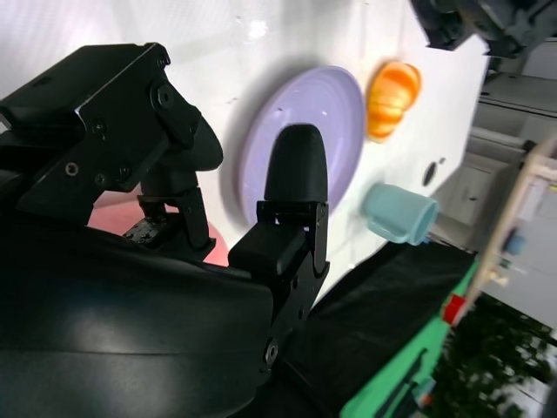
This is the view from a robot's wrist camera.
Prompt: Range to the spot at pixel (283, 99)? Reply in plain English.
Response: 13.0 inches from the camera.

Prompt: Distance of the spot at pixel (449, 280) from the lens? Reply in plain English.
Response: The camera is 42.0 inches from the spot at pixel (449, 280).

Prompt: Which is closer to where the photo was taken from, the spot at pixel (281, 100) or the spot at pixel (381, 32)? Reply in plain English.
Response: That would be the spot at pixel (281, 100).

